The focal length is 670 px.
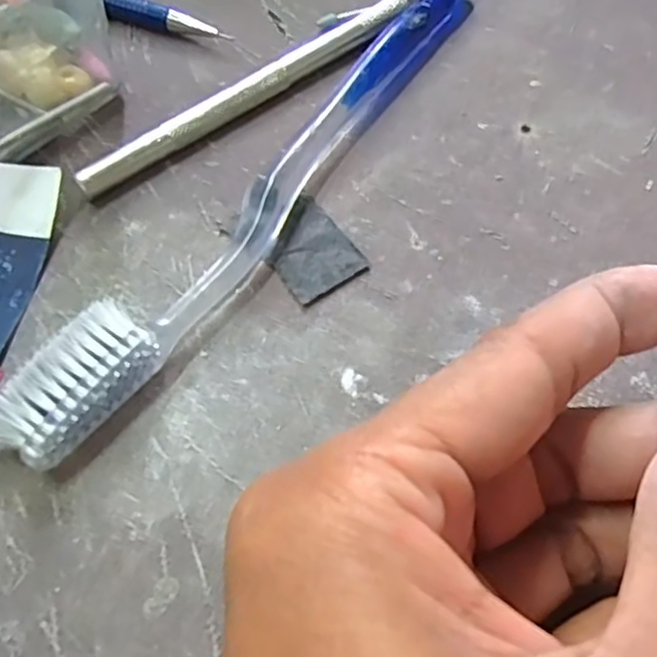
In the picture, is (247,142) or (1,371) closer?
(1,371)

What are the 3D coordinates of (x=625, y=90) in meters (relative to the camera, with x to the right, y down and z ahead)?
(0.089, -0.071, 0.194)

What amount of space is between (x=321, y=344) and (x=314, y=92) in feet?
0.279

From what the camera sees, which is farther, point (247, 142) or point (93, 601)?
point (247, 142)

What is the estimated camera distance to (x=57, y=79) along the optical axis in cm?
18.9

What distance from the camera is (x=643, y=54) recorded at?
20.1 centimetres

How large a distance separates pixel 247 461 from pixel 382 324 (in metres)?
0.044

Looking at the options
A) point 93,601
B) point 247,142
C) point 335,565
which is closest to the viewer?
point 335,565

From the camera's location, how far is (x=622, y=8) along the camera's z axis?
0.694 ft

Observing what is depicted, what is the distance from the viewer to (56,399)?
5.69 inches

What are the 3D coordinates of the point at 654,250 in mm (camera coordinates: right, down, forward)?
(83, -20, 166)

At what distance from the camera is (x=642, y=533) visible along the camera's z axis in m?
0.088

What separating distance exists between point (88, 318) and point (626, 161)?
0.475 ft

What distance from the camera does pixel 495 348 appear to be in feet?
0.345

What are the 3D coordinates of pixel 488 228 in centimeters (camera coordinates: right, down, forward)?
(4.2, -2.6, 17.2)

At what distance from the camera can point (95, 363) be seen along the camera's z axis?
147 mm

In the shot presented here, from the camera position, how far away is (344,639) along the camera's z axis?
0.072 meters

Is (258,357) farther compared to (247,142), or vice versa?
(247,142)

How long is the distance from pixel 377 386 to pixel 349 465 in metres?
0.064

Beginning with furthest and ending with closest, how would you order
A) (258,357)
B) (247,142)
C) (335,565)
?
(247,142), (258,357), (335,565)

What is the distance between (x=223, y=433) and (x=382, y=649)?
8.5cm

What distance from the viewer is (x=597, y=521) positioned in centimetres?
11.8

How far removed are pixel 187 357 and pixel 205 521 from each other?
0.038m
